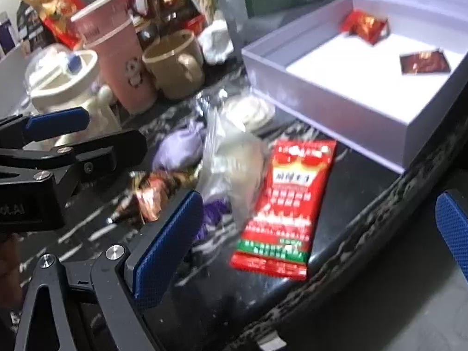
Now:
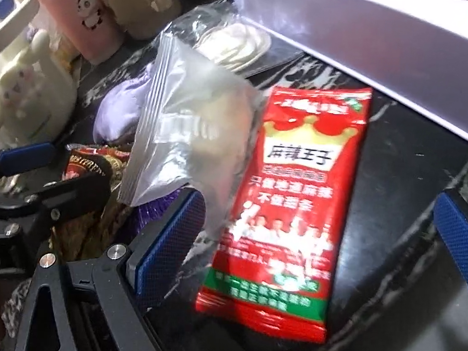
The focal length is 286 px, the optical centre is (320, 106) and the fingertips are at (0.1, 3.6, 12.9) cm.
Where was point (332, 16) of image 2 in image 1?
[314, 98]
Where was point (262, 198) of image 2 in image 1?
[272, 200]
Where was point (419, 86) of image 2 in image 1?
[364, 140]
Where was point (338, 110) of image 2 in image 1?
[316, 153]
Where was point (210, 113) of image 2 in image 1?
[241, 156]
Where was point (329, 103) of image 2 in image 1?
[311, 149]
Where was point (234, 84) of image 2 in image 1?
[253, 141]
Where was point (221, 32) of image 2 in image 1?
[242, 103]
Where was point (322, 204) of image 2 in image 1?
[306, 203]
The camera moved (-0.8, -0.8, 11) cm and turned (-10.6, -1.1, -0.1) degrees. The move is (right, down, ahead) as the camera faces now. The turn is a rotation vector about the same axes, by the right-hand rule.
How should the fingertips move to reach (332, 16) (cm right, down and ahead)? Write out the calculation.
Match in image 1: (314, 98)
Lens distortion: too large to triangulate
Depth by eye ≈ 15.6 cm
Right of the camera ≈ 0.7 cm
Down from the camera ≈ -5.1 cm
Offset = (right, down, depth) - fingertips = (0.7, -5.1, 15.6) - (0.1, 3.6, 12.9) = (0.6, -8.7, 2.7) cm
If I closed now, would that point be between the fingertips? no
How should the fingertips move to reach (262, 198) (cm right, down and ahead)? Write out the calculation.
Match in image 1: (272, 200)
Lens distortion: small
With the camera's turn undone = (272, 200) rotated by (10.6, 1.1, 0.1) degrees = (279, 144)
Disparity in y = 144 - 198 = -54 px
Pixels from centre = 144 - 106 = 38 px
Depth = (focal length × move down - pixels from centre × move ahead) / disparity = (286 × (-0.8) - 38 × 11) / (-54) = (-228.8 - 418) / (-54) = -646.8 / (-54) = 12.0 cm
Right of the camera ≈ -2.5 cm
Down from the camera ≈ 4.1 cm
Offset = (right, down, depth) - fingertips = (-2.5, 4.1, 12.0) - (0.1, 3.6, 12.9) = (-2.6, 0.5, -0.9) cm
If I closed now, would that point be between the fingertips? maybe
